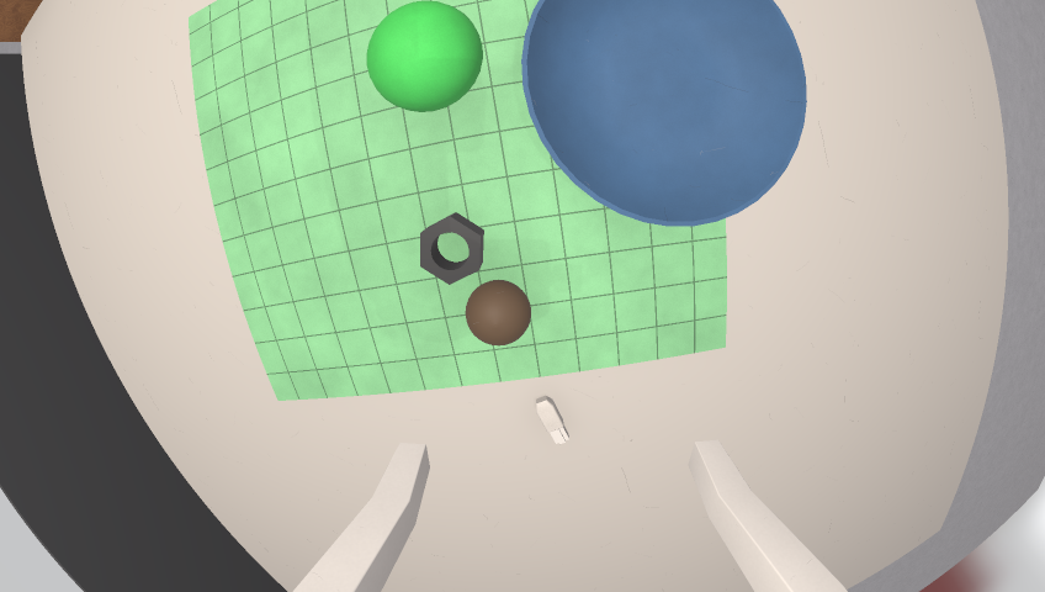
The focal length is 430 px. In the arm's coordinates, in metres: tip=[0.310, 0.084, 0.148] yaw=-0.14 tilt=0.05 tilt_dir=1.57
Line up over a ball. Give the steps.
Ball: at (498, 312)
Spot straight below the gripper: (544, 269)
Offset right in the image ≈ -0.029 m
Offset up in the image ≈ -0.015 m
Image right, in the arm's axes = (cos(yaw), sin(yaw)) = (cos(-0.14), sin(-0.14)) = (0.990, -0.140)
Image up, in the arm's axes = (-sin(yaw), cos(yaw)) = (0.140, 0.990)
Move = offset right * image right + offset up * image up = -0.029 * (0.990, -0.140) + (-0.015) * (0.140, 0.990) = (-0.031, -0.011) m
Goal = tip + move = (0.310, 0.084) + (-0.031, -0.011) = (0.279, 0.073) m
Distance to move = sqrt((-0.031)^2 + (-0.011)^2) = 0.033 m
Lined up before the move (within 0.02 m)? 0.033 >= 0.02, so no
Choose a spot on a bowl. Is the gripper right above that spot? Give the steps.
Bowl: at (666, 101)
Spot straight below the gripper: (544, 269)
Offset right in the image ≈ 0.077 m
Offset up in the image ≈ 0.116 m
Image right, in the arm's axes = (cos(yaw), sin(yaw)) = (cos(-0.14), sin(-0.14)) = (0.990, -0.140)
Image up, in the arm's axes = (-sin(yaw), cos(yaw)) = (0.140, 0.990)
Move = offset right * image right + offset up * image up = 0.077 * (0.990, -0.140) + 0.116 * (0.140, 0.990) = (0.092, 0.104) m
Goal = tip + move = (0.310, 0.084) + (0.092, 0.104) = (0.402, 0.188) m
Distance to move = sqrt(0.092^2 + 0.104^2) = 0.139 m
Lined up (within 0.02 m)? 0.139 >= 0.02, so no
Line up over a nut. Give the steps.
Nut: at (443, 264)
Spot straight below the gripper: (544, 269)
Offset right in the image ≈ -0.068 m
Offset up in the image ≈ 0.007 m
Image right, in the arm's axes = (cos(yaw), sin(yaw)) = (cos(-0.14), sin(-0.14)) = (0.990, -0.140)
Image up, in the arm's axes = (-sin(yaw), cos(yaw)) = (0.140, 0.990)
Move = offset right * image right + offset up * image up = -0.068 * (0.990, -0.140) + 0.007 * (0.140, 0.990) = (-0.066, 0.016) m
Goal = tip + move = (0.310, 0.084) + (-0.066, 0.016) = (0.244, 0.100) m
Distance to move = sqrt((-0.066)^2 + 0.016^2) = 0.068 m
Lined up before the move (within 0.02 m)? 0.068 >= 0.02, so no
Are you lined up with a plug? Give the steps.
Plug: at (551, 419)
Spot straight below the gripper: (544, 269)
Offset right in the image ≈ 0.007 m
Offset up in the image ≈ -0.116 m
Image right, in the arm's axes = (cos(yaw), sin(yaw)) = (cos(-0.14), sin(-0.14)) = (0.990, -0.140)
Image up, in the arm's axes = (-sin(yaw), cos(yaw)) = (0.140, 0.990)
Move = offset right * image right + offset up * image up = 0.007 * (0.990, -0.140) + (-0.116) * (0.140, 0.990) = (-0.009, -0.116) m
Goal = tip + move = (0.310, 0.084) + (-0.009, -0.116) = (0.301, -0.032) m
Distance to move = sqrt((-0.009)^2 + (-0.116)^2) = 0.116 m
Lined up (within 0.02 m)? 0.116 >= 0.02, so no
